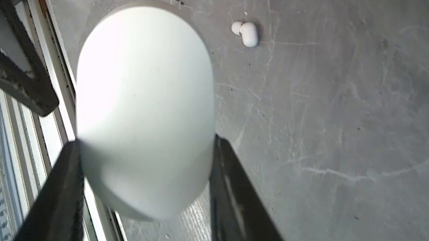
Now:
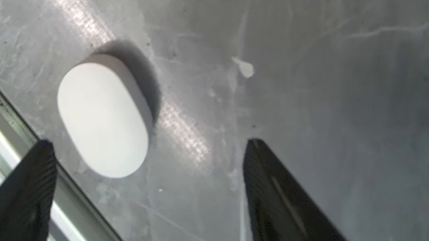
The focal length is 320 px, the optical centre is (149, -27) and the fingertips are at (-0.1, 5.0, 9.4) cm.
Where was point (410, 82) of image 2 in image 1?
[344, 217]
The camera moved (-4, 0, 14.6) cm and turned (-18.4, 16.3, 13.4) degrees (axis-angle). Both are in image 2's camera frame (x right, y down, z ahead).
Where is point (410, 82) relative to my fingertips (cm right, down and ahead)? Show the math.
In image 1: (344, 217)
Lens distortion: small
With the camera's turn undone = (344, 217) rotated by (18.4, -16.3, -13.4) degrees = (245, 37)
Parallax in x = 245 - 410 = -165 px
Pixels from centre = 245 - 149 = 96 px
Depth = (focal length * move right - pixels from centre * move ahead) / parallax = (320 * (-4) - 96 * 14.6) / (-165) = (-1280 - 1401.6) / (-165) = -2681.6 / (-165) = 16.3 cm
Right of the camera ~ 13.4 cm
Down from the camera ~ 5.2 cm
Offset = (right, down, depth) - fingertips = (13.4, 5.2, 16.3) - (-0.1, 5.0, 9.4) = (13.5, 0.2, 6.9) cm
If I closed now, would that point be between the fingertips? no
